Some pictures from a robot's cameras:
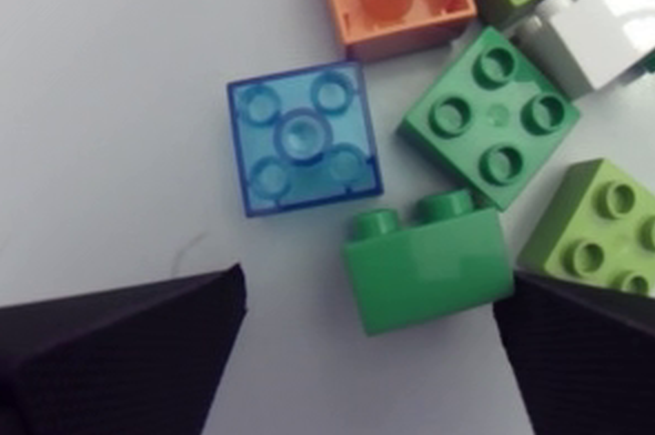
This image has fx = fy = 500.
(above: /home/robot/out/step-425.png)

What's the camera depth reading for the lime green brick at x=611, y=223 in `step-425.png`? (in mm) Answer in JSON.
{"answer_mm": 112}
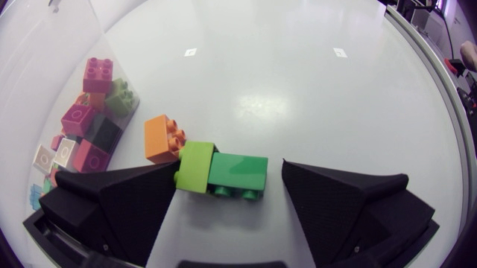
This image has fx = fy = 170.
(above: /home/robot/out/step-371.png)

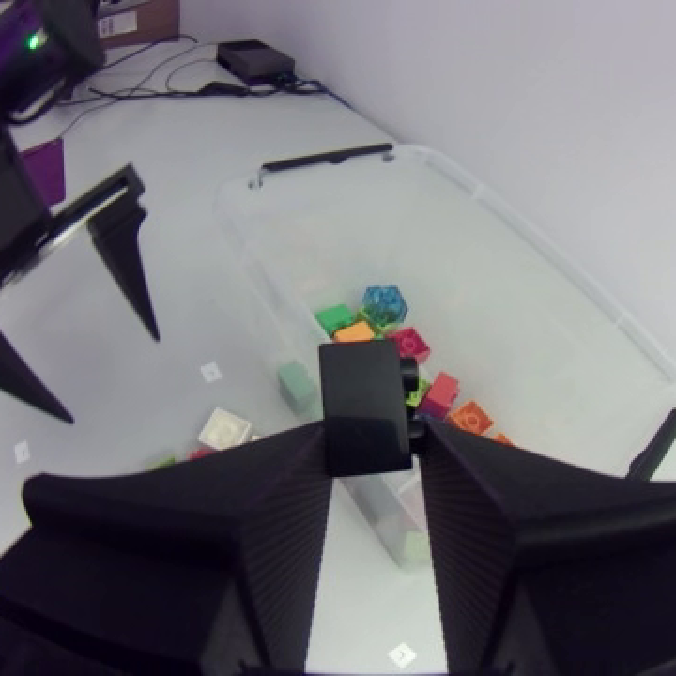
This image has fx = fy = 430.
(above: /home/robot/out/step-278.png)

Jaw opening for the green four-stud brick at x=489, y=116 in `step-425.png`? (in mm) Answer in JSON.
{"answer_mm": 32}
